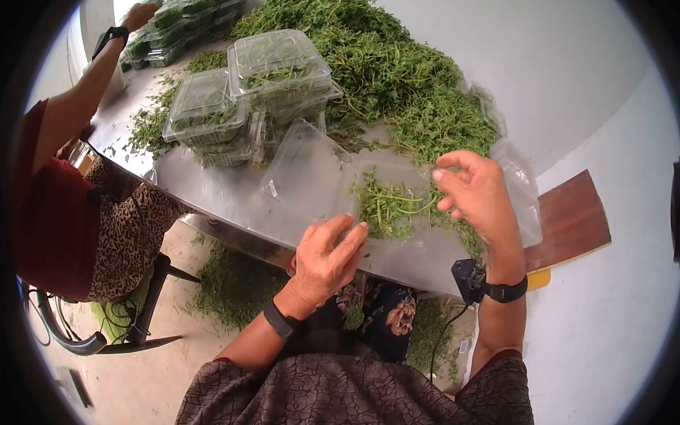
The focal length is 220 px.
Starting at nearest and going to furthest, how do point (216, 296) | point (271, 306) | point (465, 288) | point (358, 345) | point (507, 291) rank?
point (507, 291) → point (465, 288) → point (271, 306) → point (358, 345) → point (216, 296)

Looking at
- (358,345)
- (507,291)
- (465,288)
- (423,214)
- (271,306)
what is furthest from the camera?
(358,345)

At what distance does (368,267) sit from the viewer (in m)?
0.309

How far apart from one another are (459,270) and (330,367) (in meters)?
0.229

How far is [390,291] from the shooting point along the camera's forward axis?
481 millimetres

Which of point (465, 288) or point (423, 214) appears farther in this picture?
point (423, 214)

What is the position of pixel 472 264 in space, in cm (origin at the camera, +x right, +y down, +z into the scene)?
(16.5, 6.6, 23.7)

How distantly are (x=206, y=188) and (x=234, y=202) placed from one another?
0.176 ft

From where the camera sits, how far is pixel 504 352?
0.192m

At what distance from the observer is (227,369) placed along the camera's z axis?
211mm

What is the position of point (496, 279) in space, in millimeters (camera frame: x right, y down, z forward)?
(177, 77, 199)

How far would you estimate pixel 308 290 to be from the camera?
0.283 meters

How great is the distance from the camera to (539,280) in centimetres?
61.6

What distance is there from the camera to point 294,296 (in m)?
0.289

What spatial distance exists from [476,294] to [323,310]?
0.300m

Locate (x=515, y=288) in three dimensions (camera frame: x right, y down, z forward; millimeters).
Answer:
(202, 89, 188)

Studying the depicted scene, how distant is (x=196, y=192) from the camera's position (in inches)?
11.31

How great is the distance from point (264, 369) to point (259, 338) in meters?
0.053

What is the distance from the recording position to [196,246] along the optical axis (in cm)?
89.9

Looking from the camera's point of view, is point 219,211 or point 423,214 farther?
point 423,214

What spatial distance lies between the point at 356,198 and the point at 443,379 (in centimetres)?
113.9

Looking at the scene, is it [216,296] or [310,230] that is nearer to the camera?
[310,230]

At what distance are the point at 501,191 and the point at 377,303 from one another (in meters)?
0.397
